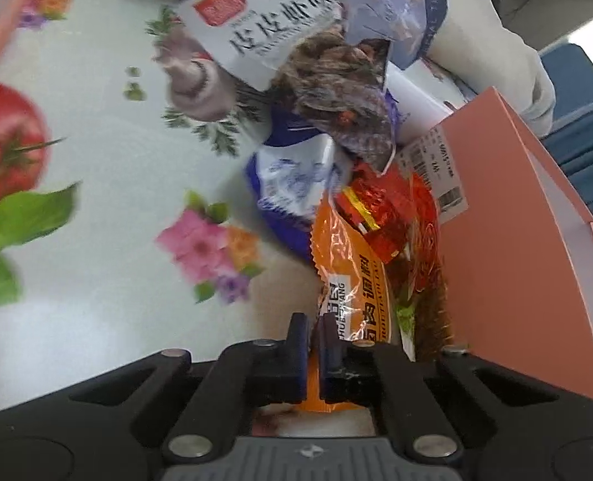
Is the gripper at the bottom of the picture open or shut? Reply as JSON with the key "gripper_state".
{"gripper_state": "shut"}
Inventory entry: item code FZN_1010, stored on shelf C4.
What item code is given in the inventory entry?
FZN_1010
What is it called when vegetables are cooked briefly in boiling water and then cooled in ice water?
Blanching
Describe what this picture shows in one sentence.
A black gripper points at a pile of colorful packets lying beside a salmon-colored box on a table with a printed cover.
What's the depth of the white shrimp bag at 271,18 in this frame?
26.1cm.
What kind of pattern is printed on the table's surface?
Colorful flowers and vegetables
